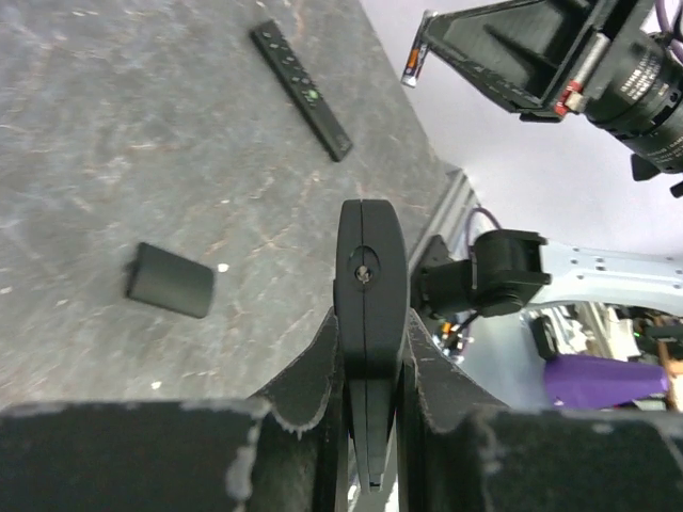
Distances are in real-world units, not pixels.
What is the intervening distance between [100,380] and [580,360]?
0.830 m

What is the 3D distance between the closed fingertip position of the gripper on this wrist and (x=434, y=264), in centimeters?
47.1

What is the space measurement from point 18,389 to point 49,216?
0.314ft

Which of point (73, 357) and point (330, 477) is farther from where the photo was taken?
point (73, 357)

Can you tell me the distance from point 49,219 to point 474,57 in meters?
0.262

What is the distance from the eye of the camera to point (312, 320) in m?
0.418

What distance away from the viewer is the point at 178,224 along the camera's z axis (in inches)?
13.33

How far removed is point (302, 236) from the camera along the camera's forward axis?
0.438 meters

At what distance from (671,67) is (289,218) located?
0.310 metres

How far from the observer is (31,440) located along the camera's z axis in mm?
35

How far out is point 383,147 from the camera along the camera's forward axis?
1.972 feet

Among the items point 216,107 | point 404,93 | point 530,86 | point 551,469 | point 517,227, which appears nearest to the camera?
point 551,469

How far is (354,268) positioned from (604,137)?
73.2 cm

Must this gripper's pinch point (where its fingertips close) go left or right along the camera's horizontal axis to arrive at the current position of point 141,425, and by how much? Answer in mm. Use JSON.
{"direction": "left", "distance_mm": 26}

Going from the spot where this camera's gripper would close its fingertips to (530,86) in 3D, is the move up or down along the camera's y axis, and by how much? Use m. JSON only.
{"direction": "up", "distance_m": 0.121}

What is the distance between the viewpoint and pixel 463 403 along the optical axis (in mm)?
74

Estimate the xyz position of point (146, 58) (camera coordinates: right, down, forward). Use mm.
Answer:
(-143, -147, 352)

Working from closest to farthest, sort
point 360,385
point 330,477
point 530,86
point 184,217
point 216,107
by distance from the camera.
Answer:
point 330,477, point 360,385, point 530,86, point 184,217, point 216,107

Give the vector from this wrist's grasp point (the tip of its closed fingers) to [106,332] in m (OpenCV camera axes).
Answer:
(-0.149, 0.026, 0.135)

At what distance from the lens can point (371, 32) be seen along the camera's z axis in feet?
2.143

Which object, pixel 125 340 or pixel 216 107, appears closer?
pixel 125 340

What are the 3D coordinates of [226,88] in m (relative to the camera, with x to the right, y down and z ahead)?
(-0.098, -0.146, 0.408)

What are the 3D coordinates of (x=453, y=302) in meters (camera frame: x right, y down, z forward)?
(0.132, 0.055, 0.534)

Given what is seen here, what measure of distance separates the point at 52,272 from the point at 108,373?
0.065m

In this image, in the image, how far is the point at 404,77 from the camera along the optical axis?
0.270 m

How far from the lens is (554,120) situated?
26.9cm

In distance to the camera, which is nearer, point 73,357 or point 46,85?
point 73,357
